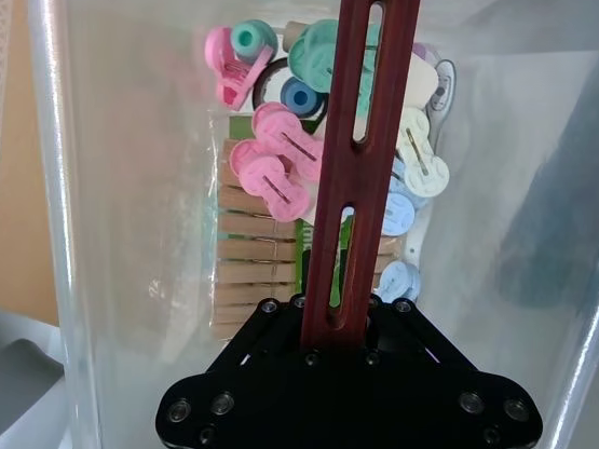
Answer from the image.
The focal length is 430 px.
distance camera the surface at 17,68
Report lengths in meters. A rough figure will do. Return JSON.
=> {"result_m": 0.43}
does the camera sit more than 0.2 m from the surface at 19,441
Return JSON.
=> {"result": true}
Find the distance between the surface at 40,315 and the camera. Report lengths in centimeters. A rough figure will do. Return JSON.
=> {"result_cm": 53}
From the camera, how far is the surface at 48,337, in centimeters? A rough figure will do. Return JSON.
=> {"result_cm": 69}
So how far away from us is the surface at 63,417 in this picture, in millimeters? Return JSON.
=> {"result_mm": 598}
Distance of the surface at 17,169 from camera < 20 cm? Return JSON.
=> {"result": false}
